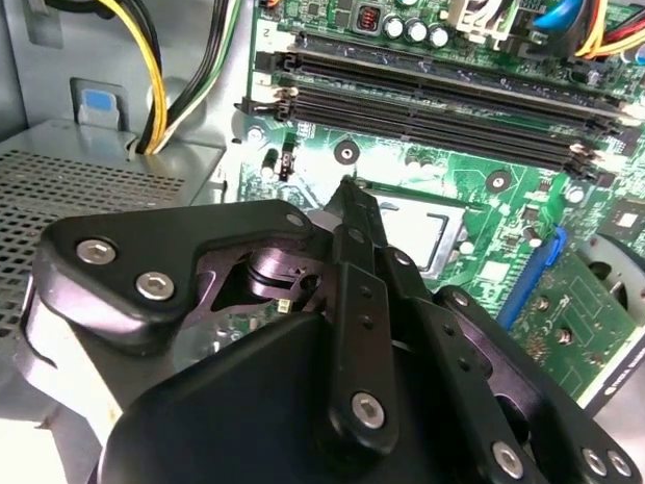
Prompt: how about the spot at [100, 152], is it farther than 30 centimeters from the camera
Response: No.

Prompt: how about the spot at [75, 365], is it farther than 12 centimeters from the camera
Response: No.

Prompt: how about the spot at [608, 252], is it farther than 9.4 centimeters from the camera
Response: Yes.

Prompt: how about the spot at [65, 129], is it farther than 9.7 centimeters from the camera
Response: Yes.

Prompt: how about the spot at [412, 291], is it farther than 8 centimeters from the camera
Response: Yes.

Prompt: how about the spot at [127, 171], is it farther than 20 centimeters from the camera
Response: No.

